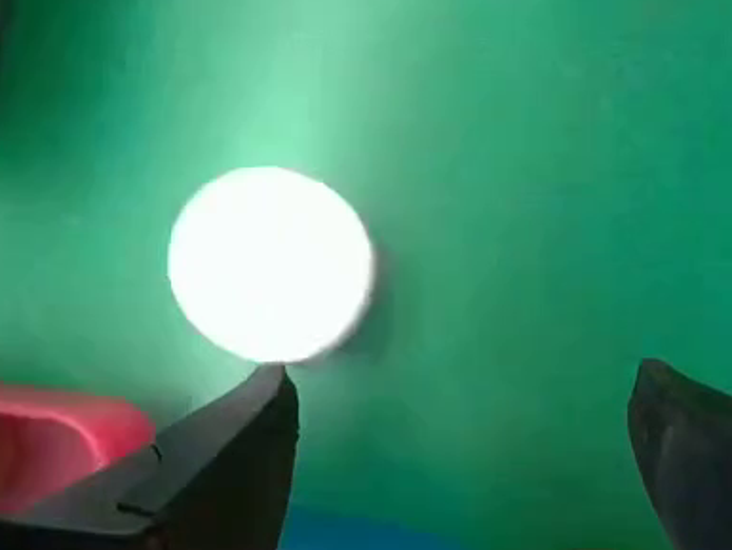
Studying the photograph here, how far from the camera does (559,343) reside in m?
0.254

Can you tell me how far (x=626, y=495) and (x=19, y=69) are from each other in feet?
1.010

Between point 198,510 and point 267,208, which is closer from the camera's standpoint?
point 198,510

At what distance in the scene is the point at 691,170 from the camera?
0.842 feet

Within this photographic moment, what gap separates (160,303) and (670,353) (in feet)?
0.703

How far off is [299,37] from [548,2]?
107mm

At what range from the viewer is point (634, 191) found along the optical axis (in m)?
0.257

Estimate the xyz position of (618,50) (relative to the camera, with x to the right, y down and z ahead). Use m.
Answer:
(0.109, -0.097, 0.260)

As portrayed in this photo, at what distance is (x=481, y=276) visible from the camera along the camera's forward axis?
25.6 cm

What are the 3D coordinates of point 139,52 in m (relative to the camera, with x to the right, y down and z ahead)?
(-0.093, -0.092, 0.261)

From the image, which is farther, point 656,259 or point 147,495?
point 656,259

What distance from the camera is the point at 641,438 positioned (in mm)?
97

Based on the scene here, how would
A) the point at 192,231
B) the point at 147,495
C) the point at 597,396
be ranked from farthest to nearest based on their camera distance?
1. the point at 597,396
2. the point at 192,231
3. the point at 147,495

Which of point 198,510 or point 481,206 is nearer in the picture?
point 198,510

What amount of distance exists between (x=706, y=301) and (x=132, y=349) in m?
0.242

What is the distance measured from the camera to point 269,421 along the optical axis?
0.087m

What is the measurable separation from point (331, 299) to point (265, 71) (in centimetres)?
15.0

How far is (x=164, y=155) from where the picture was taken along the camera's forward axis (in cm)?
26.0

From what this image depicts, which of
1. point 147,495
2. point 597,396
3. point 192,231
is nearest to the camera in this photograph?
point 147,495

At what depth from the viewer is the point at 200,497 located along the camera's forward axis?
6.7cm

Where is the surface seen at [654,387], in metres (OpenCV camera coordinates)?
(0.045, 0.017, 0.092)

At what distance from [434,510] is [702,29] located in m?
0.237

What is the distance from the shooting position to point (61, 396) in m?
0.235
